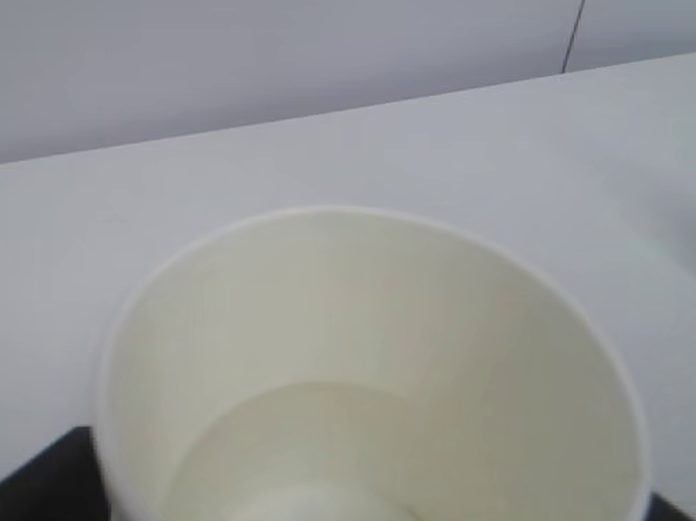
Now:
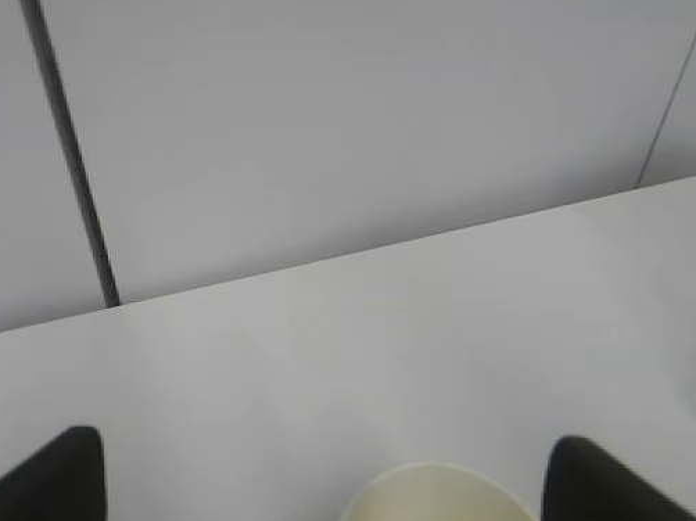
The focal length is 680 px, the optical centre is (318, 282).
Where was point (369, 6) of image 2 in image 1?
out of view
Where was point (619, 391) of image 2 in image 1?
[596, 253]
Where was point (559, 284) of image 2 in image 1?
[498, 154]
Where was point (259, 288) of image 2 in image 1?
[97, 163]
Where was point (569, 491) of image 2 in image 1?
on the gripper
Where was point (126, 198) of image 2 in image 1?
out of view
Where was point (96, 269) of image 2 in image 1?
out of view
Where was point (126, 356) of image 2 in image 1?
out of view
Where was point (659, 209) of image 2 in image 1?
[599, 90]
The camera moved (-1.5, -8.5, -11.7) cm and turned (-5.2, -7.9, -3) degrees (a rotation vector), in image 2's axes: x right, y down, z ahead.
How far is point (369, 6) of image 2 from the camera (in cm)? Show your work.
Same point in image 1: out of view, so can't triangulate
Estimated depth ≈ 34.5 cm
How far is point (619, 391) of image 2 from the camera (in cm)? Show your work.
Same point in image 1: (596, 253)
Lens distortion: small
Corrected for the turn = (596, 253) rotated by (5.2, 7.9, 3) degrees = (718, 205)
Parallax in y = 205 − 391 = -186 px
Pixels from centre = 205 − 282 = -77 px
Depth = (focal length × move down − pixels from centre × move ahead) / parallax = (680 × (-8.5) − (-77) × (-11.7)) / (-186) = (-5780 − 900.9) / (-186) = -6680.9 / (-186) = 35.9 cm
